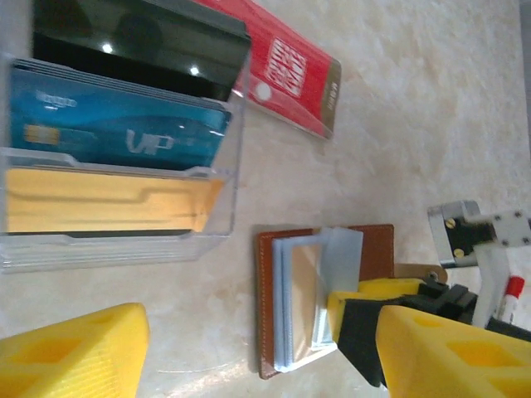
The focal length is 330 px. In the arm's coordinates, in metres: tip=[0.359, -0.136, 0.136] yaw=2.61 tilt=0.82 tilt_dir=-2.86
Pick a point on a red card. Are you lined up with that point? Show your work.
Red card: at (290, 75)
Spot straight below the gripper: (138, 276)
Gap right in the image: about 0.104 m
Gap up in the image: about 0.149 m
Image right, in the arm's axes = (cos(yaw), sin(yaw)) = (cos(2.61), sin(2.61)) = (-0.862, 0.507)
Image up, in the arm's axes = (-sin(yaw), cos(yaw)) = (-0.507, -0.862)
Move = gap right * image right + gap up * image up = 0.104 * (-0.862, 0.507) + 0.149 * (-0.507, -0.862) = (-0.165, -0.076) m
Target = tip + move = (0.359, -0.136) + (-0.165, -0.076) = (0.194, -0.212) m
Distance to move = sqrt((-0.165)^2 + (-0.076)^2) = 0.182 m
Lined up (within 0.02 m)? 0.182 >= 0.02, so no
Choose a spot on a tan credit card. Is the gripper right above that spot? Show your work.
Tan credit card: at (304, 286)
Spot straight below the gripper: (138, 276)
Gap right in the image: about 0.119 m
Gap up in the image: about -0.013 m
Image right, in the arm's axes = (cos(yaw), sin(yaw)) = (cos(2.61), sin(2.61)) = (-0.862, 0.507)
Image up, in the arm's axes = (-sin(yaw), cos(yaw)) = (-0.507, -0.862)
Move = gap right * image right + gap up * image up = 0.119 * (-0.862, 0.507) + (-0.013) * (-0.507, -0.862) = (-0.096, 0.072) m
Target = tip + move = (0.359, -0.136) + (-0.096, 0.072) = (0.263, -0.064) m
Distance to move = sqrt((-0.096)^2 + 0.072^2) = 0.120 m
Lined up (within 0.02 m)? 0.120 >= 0.02, so no
